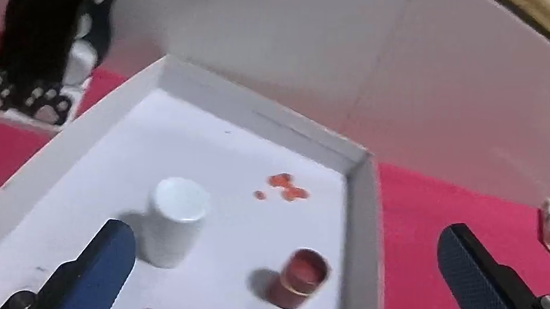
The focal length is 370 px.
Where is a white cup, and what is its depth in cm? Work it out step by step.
Pixel: (175, 229)
Opposite edges: (146, 210), (198, 236)
Apparent size = √((198 − 146)² + (236 − 210)²) = 58 px
True size ≈ 3.4 cm
Depth = focal length × true size ÷ apparent size = 370 × 3.4 ÷ 58 = 21.7 cm
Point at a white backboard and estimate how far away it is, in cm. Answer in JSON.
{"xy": [409, 48], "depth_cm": 38.3}
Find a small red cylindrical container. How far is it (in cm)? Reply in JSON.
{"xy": [303, 276], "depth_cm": 22.1}
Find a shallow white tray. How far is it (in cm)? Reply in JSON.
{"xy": [365, 273], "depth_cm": 26.6}
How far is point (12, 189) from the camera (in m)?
0.180
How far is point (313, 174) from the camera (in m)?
0.384
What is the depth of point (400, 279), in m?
0.307
